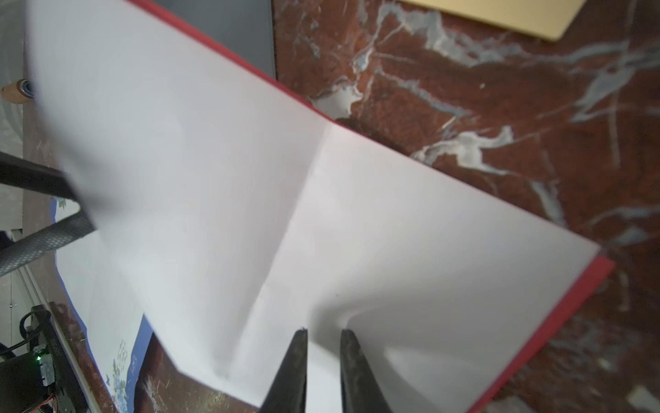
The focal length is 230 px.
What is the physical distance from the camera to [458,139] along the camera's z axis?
0.243 feet

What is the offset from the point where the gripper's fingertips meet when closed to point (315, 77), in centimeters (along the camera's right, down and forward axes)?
(-0.4, -10.2, 0.3)

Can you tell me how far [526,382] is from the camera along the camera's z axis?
2.68 inches

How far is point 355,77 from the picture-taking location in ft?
0.295

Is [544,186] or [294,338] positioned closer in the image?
[544,186]

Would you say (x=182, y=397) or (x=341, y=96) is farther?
(x=182, y=397)

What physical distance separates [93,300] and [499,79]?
1.167ft

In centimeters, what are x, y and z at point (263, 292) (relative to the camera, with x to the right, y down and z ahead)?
(-2.8, 3.8, 11.1)

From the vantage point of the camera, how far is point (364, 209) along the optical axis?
8.7cm

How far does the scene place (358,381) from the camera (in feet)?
0.219

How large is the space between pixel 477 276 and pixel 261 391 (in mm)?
118

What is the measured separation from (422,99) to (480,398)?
9.3cm

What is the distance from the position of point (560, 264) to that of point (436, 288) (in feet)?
0.106

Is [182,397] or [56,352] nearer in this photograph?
[182,397]

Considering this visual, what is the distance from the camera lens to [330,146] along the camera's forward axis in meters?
0.092

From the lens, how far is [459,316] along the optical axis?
0.244 ft

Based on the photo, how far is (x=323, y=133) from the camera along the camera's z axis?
9.3cm

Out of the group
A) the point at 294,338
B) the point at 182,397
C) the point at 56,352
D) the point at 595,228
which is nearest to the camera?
the point at 595,228

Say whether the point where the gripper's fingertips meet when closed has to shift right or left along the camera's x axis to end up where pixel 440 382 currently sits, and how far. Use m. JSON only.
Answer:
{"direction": "right", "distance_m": 0.039}

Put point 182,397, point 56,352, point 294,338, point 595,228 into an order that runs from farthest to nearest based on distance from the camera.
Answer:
1. point 56,352
2. point 182,397
3. point 294,338
4. point 595,228

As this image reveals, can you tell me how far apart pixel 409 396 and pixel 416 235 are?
55 millimetres

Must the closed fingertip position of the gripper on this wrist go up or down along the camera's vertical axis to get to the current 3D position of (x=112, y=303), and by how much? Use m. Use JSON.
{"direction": "down", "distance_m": 0.029}

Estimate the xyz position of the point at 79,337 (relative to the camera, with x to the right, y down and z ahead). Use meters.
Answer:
(-0.297, 0.147, 0.281)

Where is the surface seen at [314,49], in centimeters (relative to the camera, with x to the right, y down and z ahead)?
(-0.4, -6.3, 9.8)

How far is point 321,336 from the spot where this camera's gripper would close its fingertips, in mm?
5

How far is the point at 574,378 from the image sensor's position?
2.48 inches
